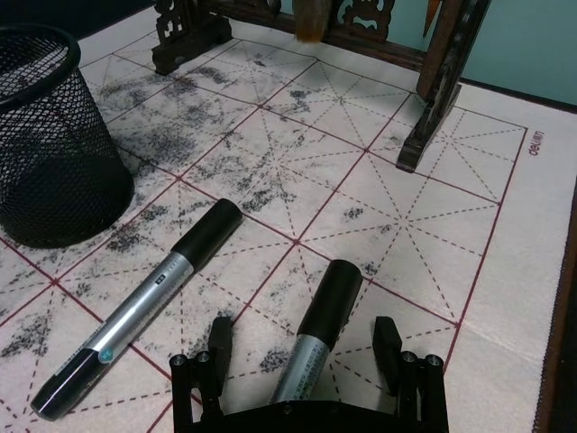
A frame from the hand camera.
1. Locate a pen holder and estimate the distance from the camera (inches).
(x=54, y=135), 6.9 inches
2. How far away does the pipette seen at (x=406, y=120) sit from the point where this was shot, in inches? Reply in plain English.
The camera can't see the pipette from here.
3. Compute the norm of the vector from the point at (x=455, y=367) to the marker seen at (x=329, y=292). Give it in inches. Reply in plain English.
About 2.8 inches.
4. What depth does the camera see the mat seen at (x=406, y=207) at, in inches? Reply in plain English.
9.3 inches, roughly.
